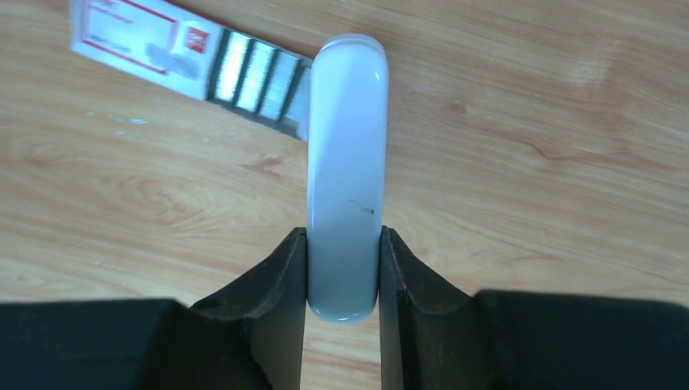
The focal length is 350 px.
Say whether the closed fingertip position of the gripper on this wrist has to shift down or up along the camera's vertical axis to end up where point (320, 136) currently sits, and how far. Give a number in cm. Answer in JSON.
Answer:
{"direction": "up", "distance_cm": 3.8}

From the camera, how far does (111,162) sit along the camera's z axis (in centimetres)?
20.4

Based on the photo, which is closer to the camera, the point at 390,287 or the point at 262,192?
the point at 390,287

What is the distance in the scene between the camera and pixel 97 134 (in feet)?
0.647

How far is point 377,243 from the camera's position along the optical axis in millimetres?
124

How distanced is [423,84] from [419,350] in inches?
6.08

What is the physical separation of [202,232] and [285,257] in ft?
0.446

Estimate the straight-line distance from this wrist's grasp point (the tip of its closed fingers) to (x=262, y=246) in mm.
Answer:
88

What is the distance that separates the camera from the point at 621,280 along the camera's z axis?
8.91 inches

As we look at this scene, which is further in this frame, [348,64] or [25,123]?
[25,123]

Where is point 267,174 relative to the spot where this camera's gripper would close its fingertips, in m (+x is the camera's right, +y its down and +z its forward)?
(-0.037, -0.029, 0.055)

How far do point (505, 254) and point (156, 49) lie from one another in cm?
22.9

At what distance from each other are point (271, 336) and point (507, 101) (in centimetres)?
17.4

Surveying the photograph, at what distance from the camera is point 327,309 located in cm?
13.2

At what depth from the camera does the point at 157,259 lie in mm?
230

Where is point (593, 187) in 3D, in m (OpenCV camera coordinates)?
(0.147, -0.003, 0.201)

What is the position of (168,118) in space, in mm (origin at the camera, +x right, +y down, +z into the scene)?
(-95, -41, 192)

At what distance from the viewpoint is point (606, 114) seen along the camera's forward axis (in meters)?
0.185

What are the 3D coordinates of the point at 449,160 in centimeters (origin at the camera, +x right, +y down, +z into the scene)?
(6.2, -1.8, 19.7)

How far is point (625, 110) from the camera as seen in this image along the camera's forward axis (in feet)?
0.603

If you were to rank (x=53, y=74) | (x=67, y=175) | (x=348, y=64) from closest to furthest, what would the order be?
1. (x=348, y=64)
2. (x=53, y=74)
3. (x=67, y=175)

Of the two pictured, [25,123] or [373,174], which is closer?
[373,174]

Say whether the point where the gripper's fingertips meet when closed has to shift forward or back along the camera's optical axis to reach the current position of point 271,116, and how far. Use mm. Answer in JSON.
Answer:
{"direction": "forward", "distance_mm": 34}

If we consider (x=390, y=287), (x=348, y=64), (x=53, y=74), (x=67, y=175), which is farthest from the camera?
(x=67, y=175)

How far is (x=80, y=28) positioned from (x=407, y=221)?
197 mm

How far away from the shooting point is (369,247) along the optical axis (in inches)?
5.01

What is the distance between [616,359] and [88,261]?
282mm
